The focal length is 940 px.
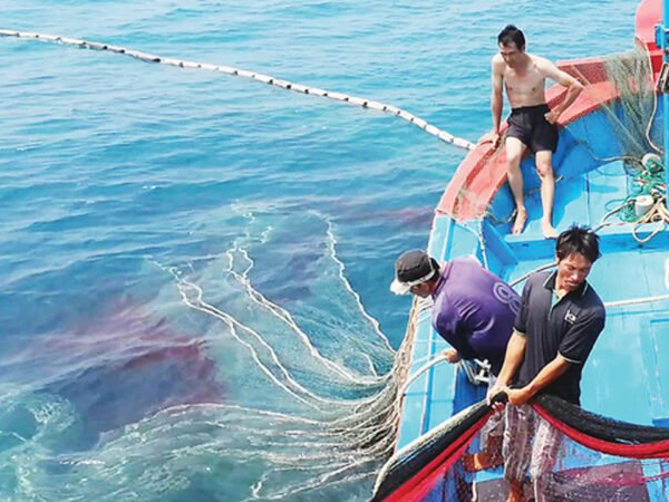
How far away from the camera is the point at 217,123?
1765 cm

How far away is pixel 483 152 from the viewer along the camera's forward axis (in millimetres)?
8487

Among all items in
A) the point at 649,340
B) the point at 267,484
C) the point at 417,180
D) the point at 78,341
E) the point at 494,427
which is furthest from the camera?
the point at 417,180

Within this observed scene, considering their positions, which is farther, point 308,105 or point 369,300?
point 308,105

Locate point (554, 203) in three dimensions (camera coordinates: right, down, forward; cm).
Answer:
(197, -42, 841)

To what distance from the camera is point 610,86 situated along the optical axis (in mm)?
9123

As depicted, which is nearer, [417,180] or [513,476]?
[513,476]

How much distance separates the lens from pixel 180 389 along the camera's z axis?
8786 mm

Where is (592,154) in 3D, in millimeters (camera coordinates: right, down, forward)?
(2468, -922, 8991)

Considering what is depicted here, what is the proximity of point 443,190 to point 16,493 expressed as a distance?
795cm

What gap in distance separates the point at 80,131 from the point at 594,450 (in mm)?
14769

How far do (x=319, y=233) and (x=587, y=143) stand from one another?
14.5 ft

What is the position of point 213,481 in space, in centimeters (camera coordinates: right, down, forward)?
(-94, 178, 729)

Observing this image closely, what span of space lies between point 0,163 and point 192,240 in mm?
5114

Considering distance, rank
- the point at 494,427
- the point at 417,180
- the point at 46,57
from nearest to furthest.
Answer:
1. the point at 494,427
2. the point at 417,180
3. the point at 46,57

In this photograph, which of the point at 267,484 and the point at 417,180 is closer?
the point at 267,484

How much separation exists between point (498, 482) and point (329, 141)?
12.2 meters

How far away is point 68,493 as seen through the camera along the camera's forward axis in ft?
24.2

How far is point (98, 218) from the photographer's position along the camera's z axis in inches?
533

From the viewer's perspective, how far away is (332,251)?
464 inches

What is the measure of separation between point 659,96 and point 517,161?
172 centimetres

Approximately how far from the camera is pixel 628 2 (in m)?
25.0

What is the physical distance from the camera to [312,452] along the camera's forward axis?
7215 millimetres
